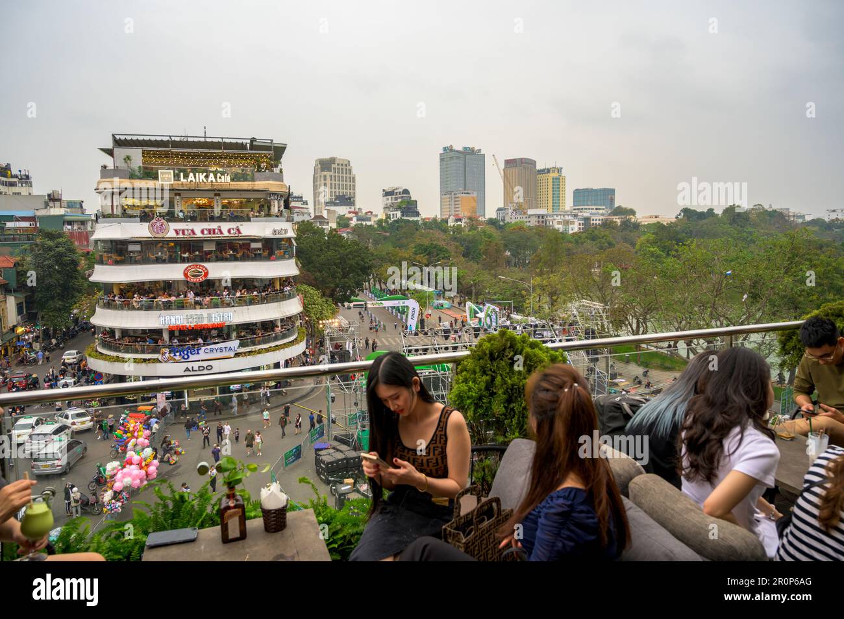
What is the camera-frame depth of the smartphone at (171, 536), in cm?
195.7
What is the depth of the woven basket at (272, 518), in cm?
202.1
